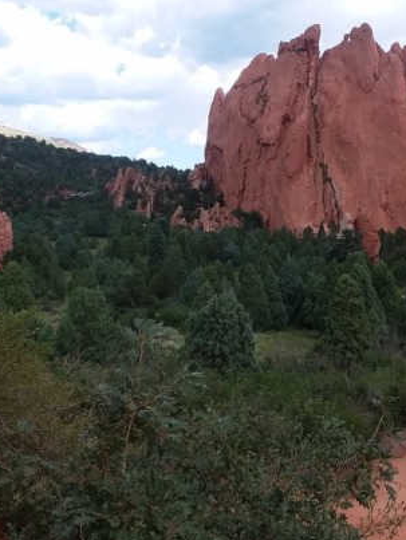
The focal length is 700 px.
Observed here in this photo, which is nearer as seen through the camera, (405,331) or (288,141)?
(405,331)

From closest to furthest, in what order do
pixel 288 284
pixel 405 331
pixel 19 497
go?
pixel 19 497
pixel 405 331
pixel 288 284

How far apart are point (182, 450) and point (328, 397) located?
14.8 m

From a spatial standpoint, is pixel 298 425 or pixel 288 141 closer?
pixel 298 425

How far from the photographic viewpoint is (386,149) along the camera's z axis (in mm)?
59144

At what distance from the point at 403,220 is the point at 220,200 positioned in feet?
64.1

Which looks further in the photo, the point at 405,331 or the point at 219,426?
the point at 405,331

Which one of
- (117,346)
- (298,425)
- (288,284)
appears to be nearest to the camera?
(298,425)

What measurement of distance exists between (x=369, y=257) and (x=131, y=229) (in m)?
19.3

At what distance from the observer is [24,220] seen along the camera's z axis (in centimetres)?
5596

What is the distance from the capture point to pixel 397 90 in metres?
58.9

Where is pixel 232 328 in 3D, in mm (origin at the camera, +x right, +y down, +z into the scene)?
(942, 1861, 22206)

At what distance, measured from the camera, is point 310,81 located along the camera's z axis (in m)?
62.1

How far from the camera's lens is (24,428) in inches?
145

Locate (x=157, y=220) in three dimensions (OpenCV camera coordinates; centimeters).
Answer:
(-390, -430, 6076)

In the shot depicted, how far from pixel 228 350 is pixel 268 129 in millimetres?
43197

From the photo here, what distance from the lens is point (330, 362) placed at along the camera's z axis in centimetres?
2413

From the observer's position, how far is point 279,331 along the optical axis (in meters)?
33.9

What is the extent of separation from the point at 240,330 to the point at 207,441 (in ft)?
61.6

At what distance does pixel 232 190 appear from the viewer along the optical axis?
222 feet

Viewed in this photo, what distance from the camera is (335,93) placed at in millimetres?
60452

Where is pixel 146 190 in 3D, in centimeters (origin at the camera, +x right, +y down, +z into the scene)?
(-567, -804, 7138)

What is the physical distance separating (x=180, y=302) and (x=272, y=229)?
27.0 m
